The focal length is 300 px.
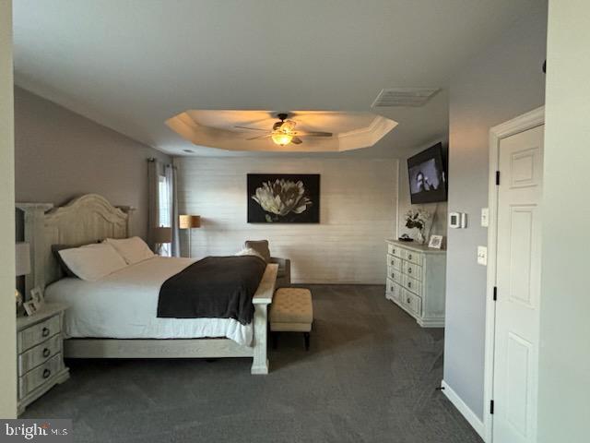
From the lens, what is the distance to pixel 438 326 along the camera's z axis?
391cm

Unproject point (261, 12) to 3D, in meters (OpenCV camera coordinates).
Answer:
(-0.18, -1.14, 1.65)

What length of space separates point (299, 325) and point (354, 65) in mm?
2469

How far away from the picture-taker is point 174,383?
8.64 feet

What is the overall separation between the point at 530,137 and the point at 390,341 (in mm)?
2553

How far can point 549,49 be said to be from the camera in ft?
2.55

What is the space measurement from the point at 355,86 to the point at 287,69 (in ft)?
2.08

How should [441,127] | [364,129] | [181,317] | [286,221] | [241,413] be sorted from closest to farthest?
1. [241,413]
2. [181,317]
3. [441,127]
4. [364,129]
5. [286,221]

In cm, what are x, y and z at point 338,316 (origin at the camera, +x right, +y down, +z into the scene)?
(61, 132, 424)

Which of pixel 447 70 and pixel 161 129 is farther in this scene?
pixel 161 129

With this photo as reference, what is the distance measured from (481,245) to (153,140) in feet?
14.7

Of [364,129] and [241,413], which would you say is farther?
[364,129]

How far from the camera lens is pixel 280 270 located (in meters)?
4.91

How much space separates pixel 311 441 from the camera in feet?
6.46

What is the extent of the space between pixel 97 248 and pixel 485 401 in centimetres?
374

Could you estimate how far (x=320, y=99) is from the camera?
2889 millimetres

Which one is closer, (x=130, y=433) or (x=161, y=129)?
(x=130, y=433)

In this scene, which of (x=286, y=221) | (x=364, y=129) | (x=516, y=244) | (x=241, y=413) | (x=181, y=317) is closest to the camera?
(x=516, y=244)

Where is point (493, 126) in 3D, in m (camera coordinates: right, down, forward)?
(1.26, -0.60, 1.93)

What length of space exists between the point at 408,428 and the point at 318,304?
8.96 ft

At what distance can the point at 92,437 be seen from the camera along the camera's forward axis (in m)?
2.01

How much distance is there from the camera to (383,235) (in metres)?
5.98

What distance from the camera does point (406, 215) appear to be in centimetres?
564
